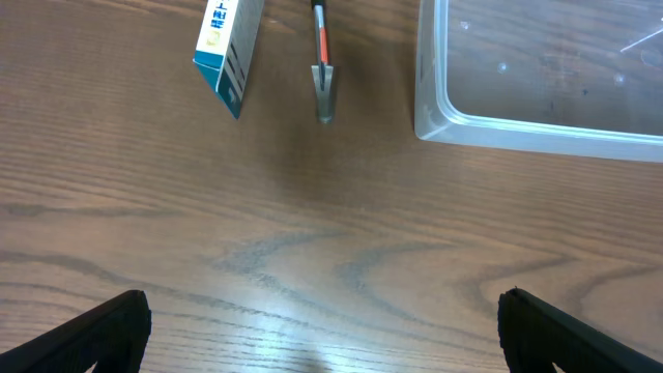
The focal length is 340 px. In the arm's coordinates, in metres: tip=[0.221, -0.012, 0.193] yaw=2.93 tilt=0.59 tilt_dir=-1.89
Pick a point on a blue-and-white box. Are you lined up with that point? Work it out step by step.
Blue-and-white box: at (231, 20)
Spot straight below the gripper: (316, 254)
Error right in the picture ~ -0.064 m
Error up in the picture ~ 0.169 m
Picture right, in the arm's axes = (cos(yaw), sin(yaw)) = (cos(2.93), sin(2.93)) = (-0.978, 0.210)
Picture up, in the arm's axes = (-sin(yaw), cos(yaw)) = (-0.210, -0.978)
Move = error right * picture right + error up * picture up = -0.064 * (-0.978, 0.210) + 0.169 * (-0.210, -0.978) = (0.027, -0.179) m
New position = tip + move = (0.221, -0.012) + (0.027, -0.179) = (0.248, -0.191) m
Length of the move = sqrt(0.027**2 + (-0.179)**2) = 0.181 m
Lined up (within 0.02 m)? 0.181 >= 0.02, so no
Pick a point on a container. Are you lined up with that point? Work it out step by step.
Container: at (540, 73)
Spot straight below the gripper: (316, 254)
Error right in the picture ~ 0.218 m
Error up in the picture ~ 0.177 m
Picture right, in the arm's axes = (cos(yaw), sin(yaw)) = (cos(2.93), sin(2.93)) = (-0.978, 0.210)
Picture up, in the arm's axes = (-sin(yaw), cos(yaw)) = (-0.210, -0.978)
Move = error right * picture right + error up * picture up = 0.218 * (-0.978, 0.210) + 0.177 * (-0.210, -0.978) = (-0.250, -0.127) m
New position = tip + move = (0.221, -0.012) + (-0.250, -0.127) = (-0.029, -0.139) m
Length of the move = sqrt((-0.250)**2 + (-0.127)**2) = 0.280 m
Lined up (within 0.02 m)? 0.280 >= 0.02, so no
